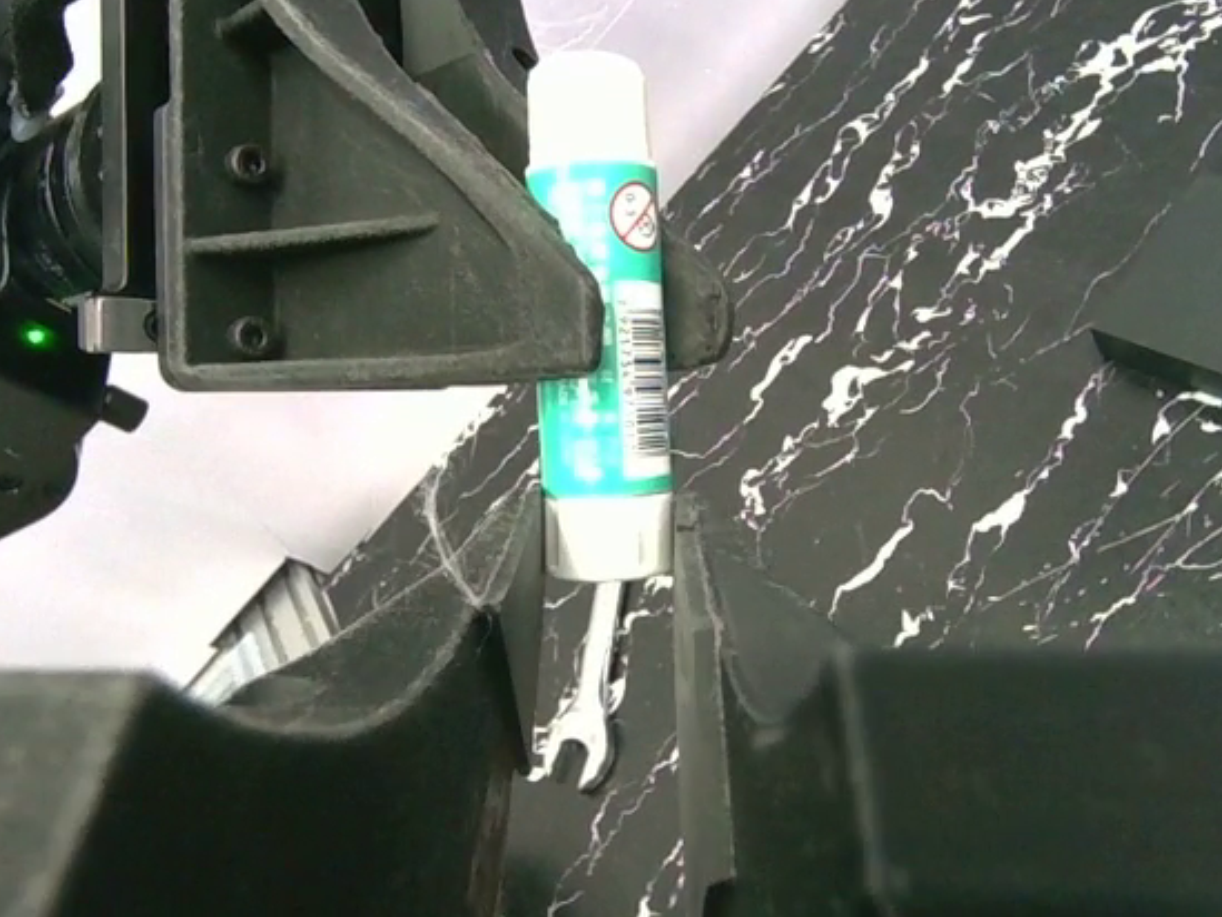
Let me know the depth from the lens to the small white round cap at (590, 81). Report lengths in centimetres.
Estimated at 13.8 cm.
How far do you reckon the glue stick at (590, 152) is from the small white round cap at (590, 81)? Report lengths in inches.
Roughly 0.4 in.
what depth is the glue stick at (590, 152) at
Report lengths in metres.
Somewhere near 0.136 m.
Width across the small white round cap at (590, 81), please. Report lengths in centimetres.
The small white round cap at (590, 81): about 1.7 cm.
